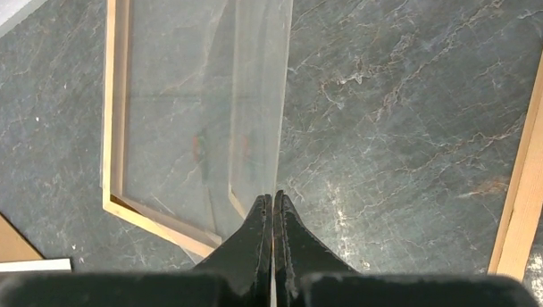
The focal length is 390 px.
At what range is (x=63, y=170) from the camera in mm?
564

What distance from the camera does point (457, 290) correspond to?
32mm

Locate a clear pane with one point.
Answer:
[206, 78]

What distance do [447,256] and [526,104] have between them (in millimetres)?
116

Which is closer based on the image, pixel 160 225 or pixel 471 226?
pixel 471 226

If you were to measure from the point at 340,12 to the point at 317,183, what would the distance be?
0.459 ft

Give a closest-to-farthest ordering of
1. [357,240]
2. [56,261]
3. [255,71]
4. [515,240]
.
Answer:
1. [515,240]
2. [357,240]
3. [255,71]
4. [56,261]

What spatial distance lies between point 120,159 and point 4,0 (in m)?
0.341

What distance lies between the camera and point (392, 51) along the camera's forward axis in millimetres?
284

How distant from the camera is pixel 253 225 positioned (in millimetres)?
108

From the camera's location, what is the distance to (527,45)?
0.237 meters

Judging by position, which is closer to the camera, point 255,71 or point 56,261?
point 255,71

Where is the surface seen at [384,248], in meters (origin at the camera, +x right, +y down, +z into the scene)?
(0.089, 0.075, 0.301)

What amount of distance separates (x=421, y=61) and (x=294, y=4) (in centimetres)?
11.8

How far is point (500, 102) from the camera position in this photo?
0.812 ft

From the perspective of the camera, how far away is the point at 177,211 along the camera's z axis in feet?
1.421

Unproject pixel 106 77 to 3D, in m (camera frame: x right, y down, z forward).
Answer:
(-0.204, -0.094, 0.482)

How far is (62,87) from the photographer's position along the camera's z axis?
54.4cm
